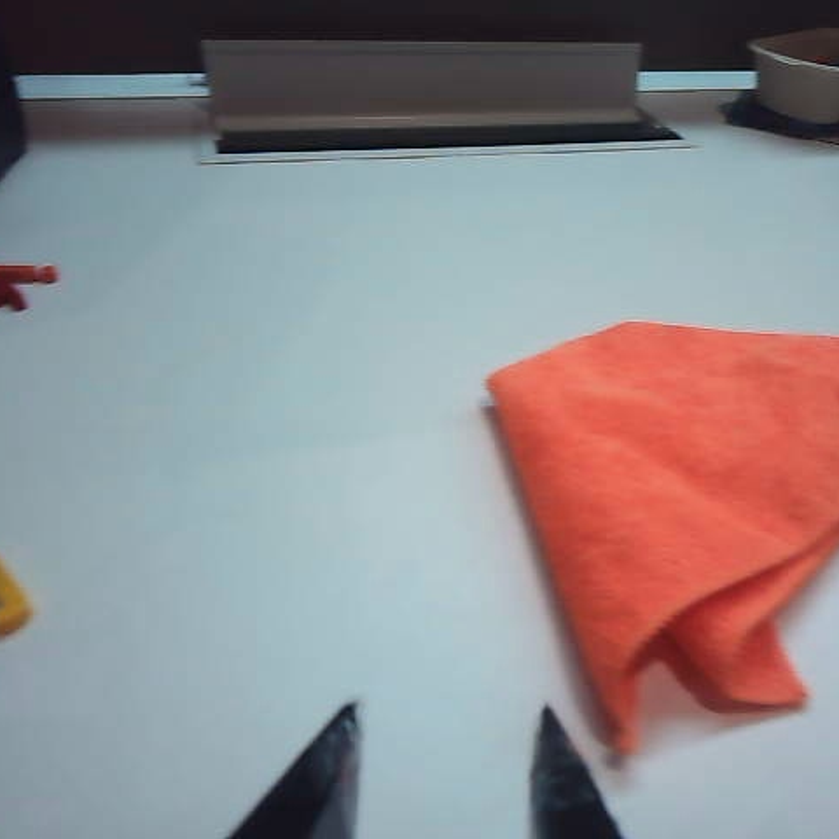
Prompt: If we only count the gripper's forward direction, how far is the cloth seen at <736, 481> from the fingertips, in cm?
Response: 17.8 cm

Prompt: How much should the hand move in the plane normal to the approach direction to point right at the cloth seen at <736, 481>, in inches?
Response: Right 3.3 in; down 3.1 in

